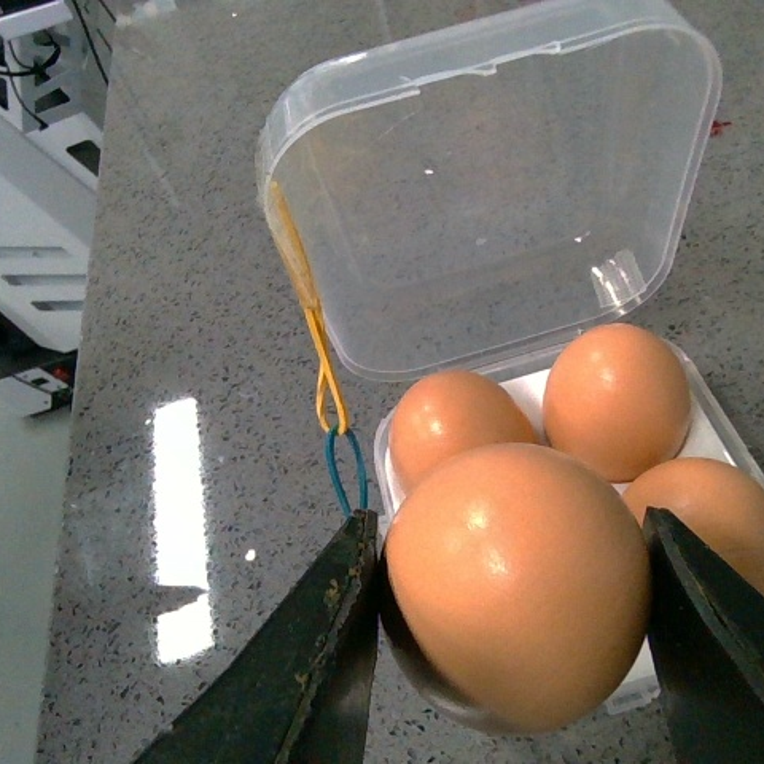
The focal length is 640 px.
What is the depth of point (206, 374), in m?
0.276
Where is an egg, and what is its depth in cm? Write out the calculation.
Pixel: (516, 556)
Edge pixels: (451, 458), (598, 703)
Apparent size = sqrt((598 - 451)^2 + (703 - 458)^2) = 286 px
Physical size ≈ 3.8 cm
Distance from the camera = focal length * physical size / apparent size = 640 * 3.8 / 286 = 8.5 cm
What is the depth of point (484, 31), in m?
0.123
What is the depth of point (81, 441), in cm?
26.5
